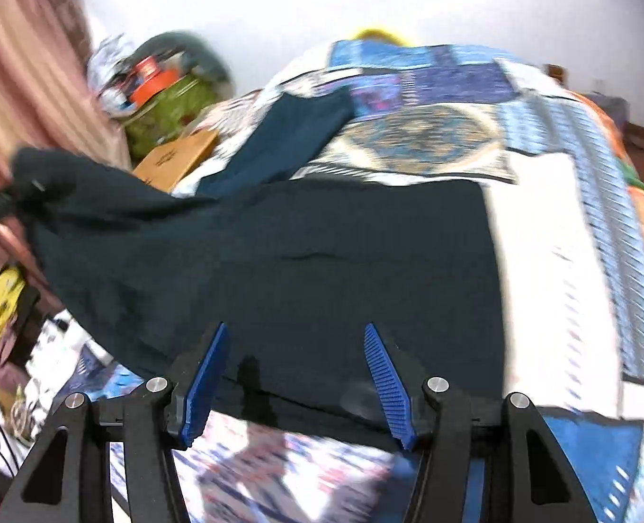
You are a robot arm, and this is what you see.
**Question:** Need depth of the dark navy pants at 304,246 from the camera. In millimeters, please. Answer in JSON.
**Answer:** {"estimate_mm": 209}

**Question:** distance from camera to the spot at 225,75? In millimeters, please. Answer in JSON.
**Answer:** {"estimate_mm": 1390}

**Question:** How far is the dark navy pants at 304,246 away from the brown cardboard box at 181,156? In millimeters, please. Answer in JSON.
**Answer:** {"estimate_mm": 709}

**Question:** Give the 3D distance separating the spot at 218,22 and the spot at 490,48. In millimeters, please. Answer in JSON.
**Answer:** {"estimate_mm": 1435}

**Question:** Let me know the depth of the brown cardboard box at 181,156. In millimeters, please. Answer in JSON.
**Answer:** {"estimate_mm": 728}

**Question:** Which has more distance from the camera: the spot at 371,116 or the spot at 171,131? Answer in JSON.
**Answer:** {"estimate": "spot at 171,131"}

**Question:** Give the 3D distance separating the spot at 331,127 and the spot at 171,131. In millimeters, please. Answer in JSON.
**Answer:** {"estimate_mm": 1309}

